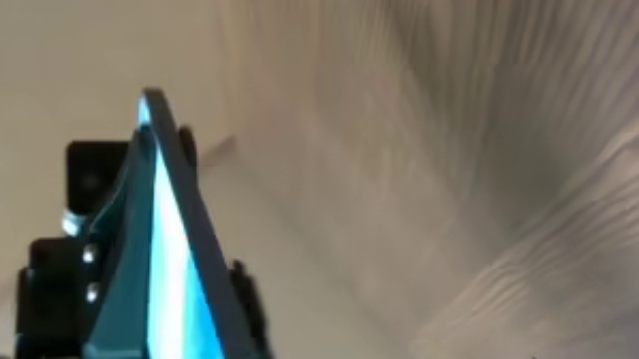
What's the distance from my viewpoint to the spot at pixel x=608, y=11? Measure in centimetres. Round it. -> 30 cm
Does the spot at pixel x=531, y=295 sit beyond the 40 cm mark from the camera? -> Yep
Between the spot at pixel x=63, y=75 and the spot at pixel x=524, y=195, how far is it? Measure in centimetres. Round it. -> 44 cm
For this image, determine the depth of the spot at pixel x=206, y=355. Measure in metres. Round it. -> 0.16 m
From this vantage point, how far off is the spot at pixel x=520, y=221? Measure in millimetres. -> 469 mm
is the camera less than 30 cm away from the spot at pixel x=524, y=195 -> Nope
